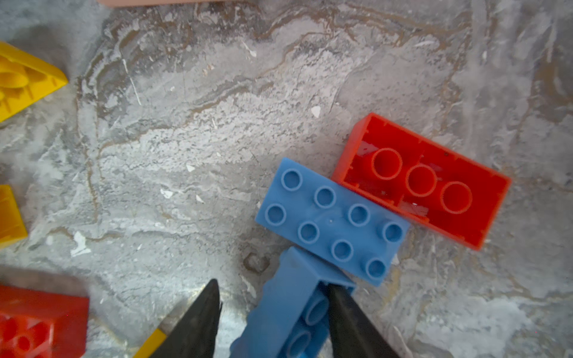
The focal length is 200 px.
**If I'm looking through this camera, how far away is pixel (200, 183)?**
11.4 centimeters

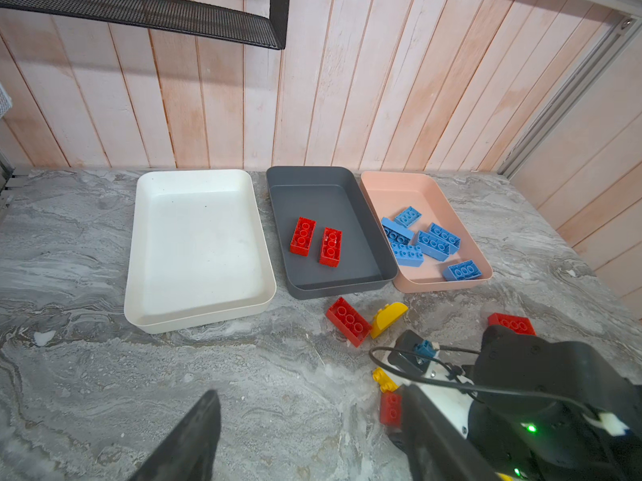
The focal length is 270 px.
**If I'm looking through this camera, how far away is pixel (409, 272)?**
49.8 centimeters

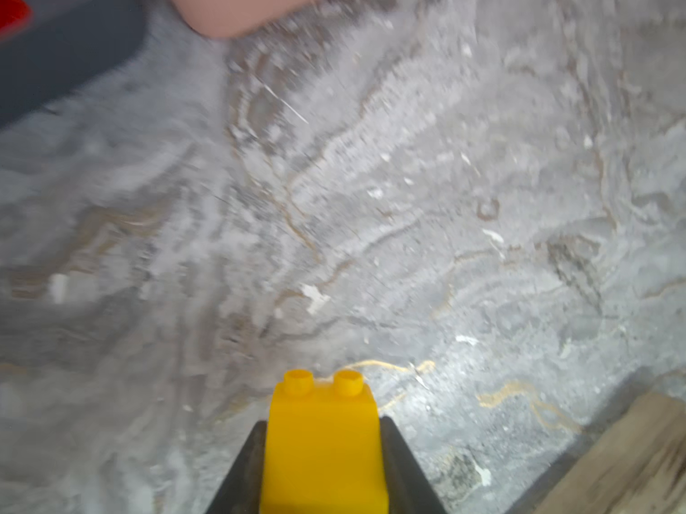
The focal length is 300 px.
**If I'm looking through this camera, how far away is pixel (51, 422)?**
12.6 centimeters

